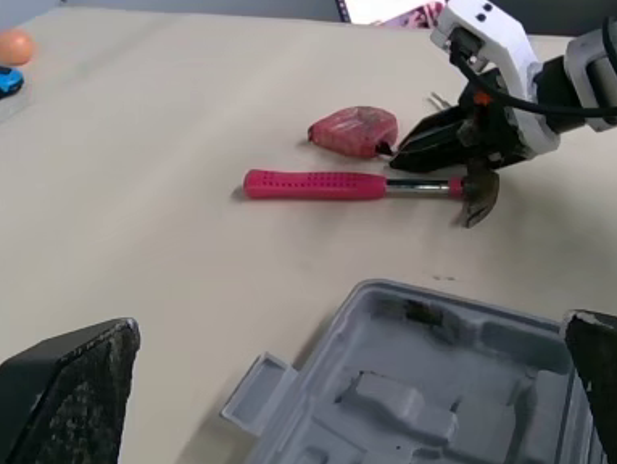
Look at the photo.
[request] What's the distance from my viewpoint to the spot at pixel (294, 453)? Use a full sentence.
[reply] Looking through the camera, the spot at pixel (294, 453) is about 260 mm away.
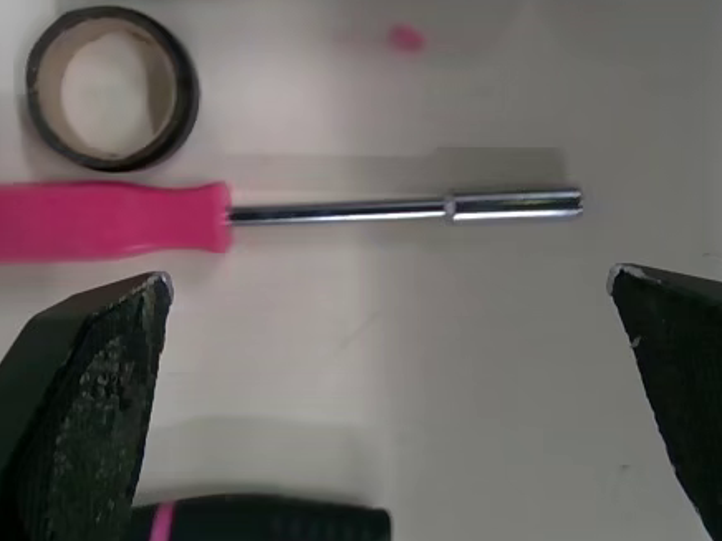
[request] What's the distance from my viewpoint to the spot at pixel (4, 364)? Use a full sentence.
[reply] Looking through the camera, the spot at pixel (4, 364) is about 67 mm away.
